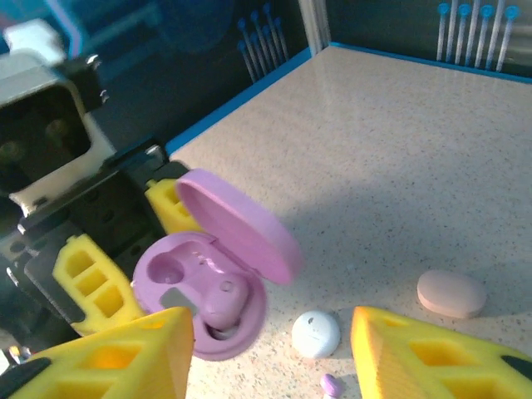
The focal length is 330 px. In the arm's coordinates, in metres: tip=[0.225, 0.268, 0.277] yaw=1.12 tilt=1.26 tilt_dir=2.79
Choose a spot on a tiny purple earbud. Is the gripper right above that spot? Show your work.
Tiny purple earbud: at (332, 385)
Where the gripper would land: below the image
Gap right in the image ≈ -0.016 m
Gap up in the image ≈ 0.051 m
Image right, in the arm's axes = (cos(yaw), sin(yaw)) = (cos(1.12), sin(1.12)) = (0.436, 0.900)
Image up, in the arm's axes = (-sin(yaw), cos(yaw)) = (-0.900, 0.436)
Move = gap right × image right + gap up × image up = -0.016 × (0.436, 0.900) + 0.051 × (-0.900, 0.436) = (-0.053, 0.008) m
New position = tip + move = (0.225, 0.268) + (-0.053, 0.008) = (0.172, 0.276) m
Length of the move = √((-0.053)² + 0.008²) = 0.054 m
Lined up (within 0.02 m)? 0.054 ≥ 0.02, so no
